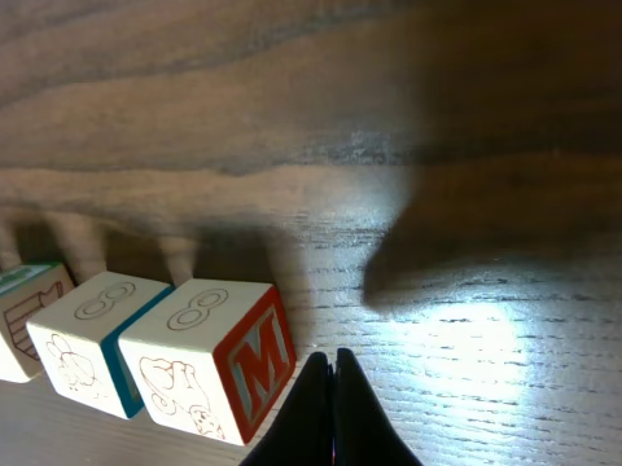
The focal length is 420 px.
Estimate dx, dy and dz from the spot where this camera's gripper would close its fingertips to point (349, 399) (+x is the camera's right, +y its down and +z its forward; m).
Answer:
(0.004, -0.006, -0.023)

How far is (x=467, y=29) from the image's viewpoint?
0.072m

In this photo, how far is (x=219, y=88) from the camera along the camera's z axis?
98mm

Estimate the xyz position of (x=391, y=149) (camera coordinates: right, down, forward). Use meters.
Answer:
(0.017, -0.017, 0.087)

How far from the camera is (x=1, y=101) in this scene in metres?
0.132

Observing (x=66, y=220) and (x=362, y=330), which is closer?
(x=362, y=330)

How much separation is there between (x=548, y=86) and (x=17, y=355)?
0.542ft

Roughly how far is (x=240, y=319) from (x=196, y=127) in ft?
0.159

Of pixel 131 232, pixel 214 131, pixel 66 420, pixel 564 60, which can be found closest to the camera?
pixel 564 60

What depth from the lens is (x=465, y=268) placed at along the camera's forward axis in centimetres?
9.1

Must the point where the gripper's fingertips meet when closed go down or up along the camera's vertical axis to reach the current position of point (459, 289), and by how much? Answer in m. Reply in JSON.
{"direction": "up", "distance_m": 0.022}

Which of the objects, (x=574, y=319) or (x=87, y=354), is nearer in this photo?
(x=574, y=319)

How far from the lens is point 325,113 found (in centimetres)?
9.0

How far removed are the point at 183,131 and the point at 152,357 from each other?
0.056 m

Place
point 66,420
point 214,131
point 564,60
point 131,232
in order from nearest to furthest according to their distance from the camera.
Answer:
point 564,60, point 214,131, point 131,232, point 66,420

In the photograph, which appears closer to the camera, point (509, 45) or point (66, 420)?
point (509, 45)

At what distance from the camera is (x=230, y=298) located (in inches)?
4.42

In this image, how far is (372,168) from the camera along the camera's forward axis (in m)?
0.091

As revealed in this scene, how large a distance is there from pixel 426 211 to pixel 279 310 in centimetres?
5.1

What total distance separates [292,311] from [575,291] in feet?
0.228

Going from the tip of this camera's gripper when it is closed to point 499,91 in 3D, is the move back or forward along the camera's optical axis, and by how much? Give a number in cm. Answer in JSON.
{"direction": "back", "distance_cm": 2.1}

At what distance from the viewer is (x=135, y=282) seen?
136mm

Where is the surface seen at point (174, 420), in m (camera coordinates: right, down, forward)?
(-0.036, 0.049, 0.110)

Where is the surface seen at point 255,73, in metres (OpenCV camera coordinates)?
(-0.012, -0.035, 0.092)

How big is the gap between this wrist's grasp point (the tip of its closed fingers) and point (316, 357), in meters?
0.009

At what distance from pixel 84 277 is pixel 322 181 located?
4.16 inches

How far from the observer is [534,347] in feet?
0.304
